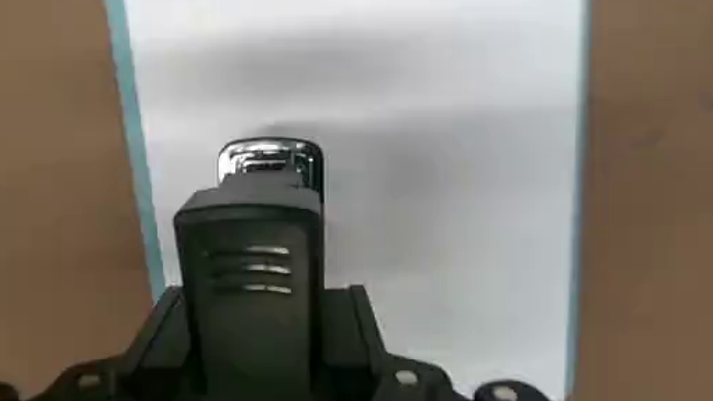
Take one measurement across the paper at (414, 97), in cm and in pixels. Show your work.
True size ≈ 22.3 cm
Edges: (120, 89), (584, 102)
Size in pixels = √((584 − 120)² + (102 − 89)²) = 464 px
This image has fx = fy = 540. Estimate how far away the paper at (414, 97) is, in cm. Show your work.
Distance = focal length × true size ÷ size in pixels = 540 × 22.3 ÷ 464 = 26.0 cm
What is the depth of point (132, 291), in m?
0.284
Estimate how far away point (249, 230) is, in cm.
10.9
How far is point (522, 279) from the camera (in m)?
0.281
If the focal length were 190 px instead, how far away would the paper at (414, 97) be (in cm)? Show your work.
Distance = focal length × true size ÷ size in pixels = 190 × 22.3 ÷ 464 = 9.1 cm
